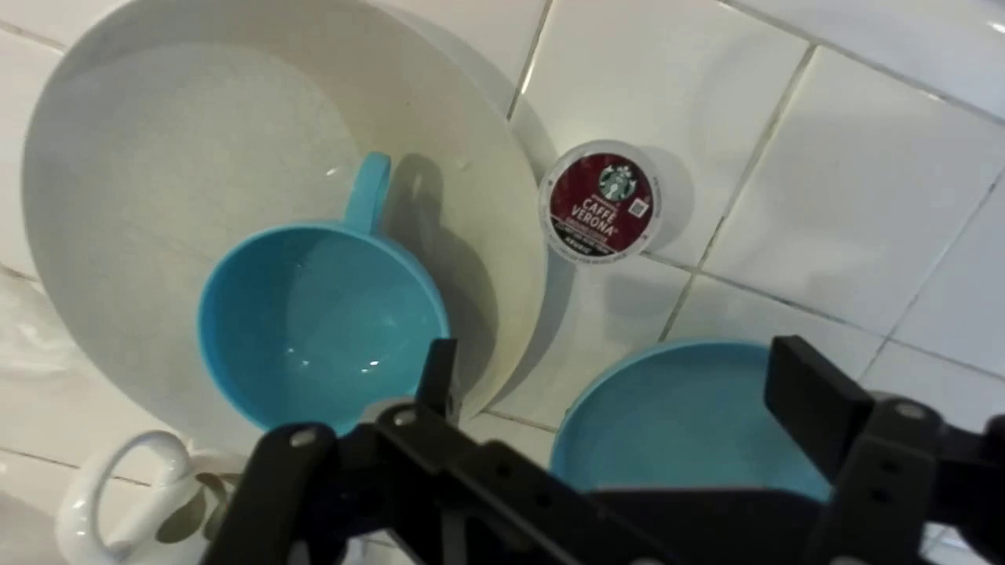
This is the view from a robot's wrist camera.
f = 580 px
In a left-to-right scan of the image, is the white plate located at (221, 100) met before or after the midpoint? before
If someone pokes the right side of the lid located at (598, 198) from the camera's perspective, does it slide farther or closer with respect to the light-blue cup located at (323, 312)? closer
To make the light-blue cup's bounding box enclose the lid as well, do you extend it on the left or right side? right
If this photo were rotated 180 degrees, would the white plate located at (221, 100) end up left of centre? no
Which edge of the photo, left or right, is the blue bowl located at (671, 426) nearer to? right
